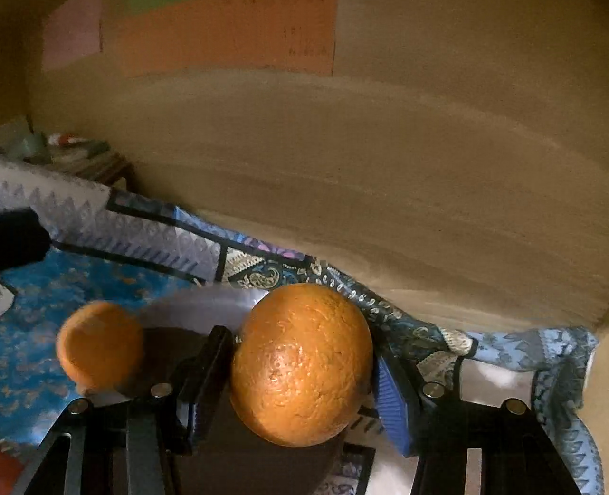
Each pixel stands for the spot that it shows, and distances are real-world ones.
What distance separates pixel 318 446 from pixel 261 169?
207 mm

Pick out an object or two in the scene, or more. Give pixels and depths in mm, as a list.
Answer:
- small orange (99, 344): 138 mm

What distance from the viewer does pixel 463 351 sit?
0.678 ft

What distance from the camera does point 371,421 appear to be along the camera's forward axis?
18.8 centimetres

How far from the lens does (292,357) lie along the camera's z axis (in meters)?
0.08

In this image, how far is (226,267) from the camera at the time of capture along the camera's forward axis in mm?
266

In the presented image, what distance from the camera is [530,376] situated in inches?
8.26

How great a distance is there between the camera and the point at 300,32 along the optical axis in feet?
0.52

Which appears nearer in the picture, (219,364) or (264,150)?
(219,364)

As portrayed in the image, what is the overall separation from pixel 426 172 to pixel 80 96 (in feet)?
1.21

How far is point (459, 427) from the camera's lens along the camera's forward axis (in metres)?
0.06

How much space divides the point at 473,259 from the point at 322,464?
0.19m

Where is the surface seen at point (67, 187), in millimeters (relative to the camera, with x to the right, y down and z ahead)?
(-202, -55, 188)

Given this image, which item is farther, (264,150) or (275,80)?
(264,150)

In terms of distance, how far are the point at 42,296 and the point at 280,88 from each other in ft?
1.03

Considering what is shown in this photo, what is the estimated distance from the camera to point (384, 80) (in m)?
0.16

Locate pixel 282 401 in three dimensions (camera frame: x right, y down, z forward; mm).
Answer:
(-6, 44, 77)

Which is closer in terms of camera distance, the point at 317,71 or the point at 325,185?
the point at 317,71
